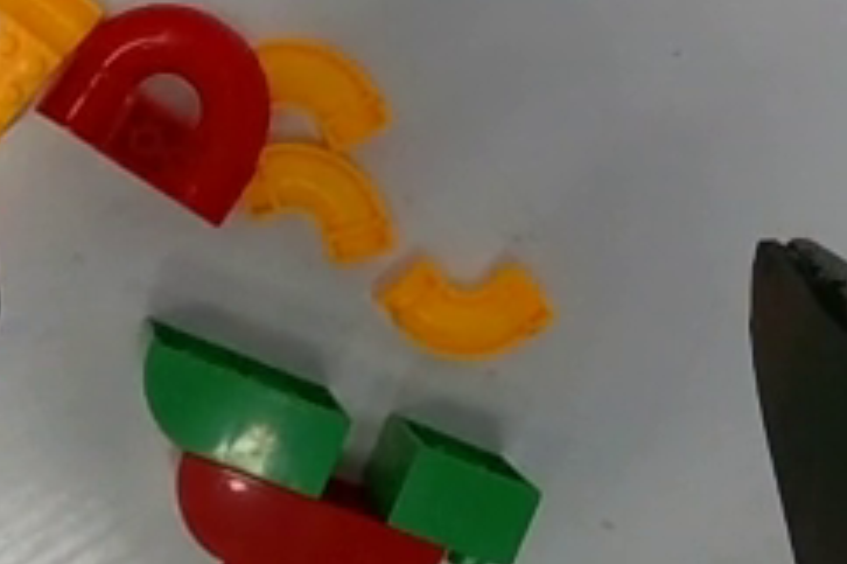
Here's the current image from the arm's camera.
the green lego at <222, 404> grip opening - 2.2 centimeters
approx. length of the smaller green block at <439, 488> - 3.9 centimeters
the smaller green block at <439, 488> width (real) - 2.2 centimeters
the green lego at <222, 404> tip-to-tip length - 4.6 centimeters
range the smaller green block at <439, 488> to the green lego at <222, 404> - 5.2 centimeters
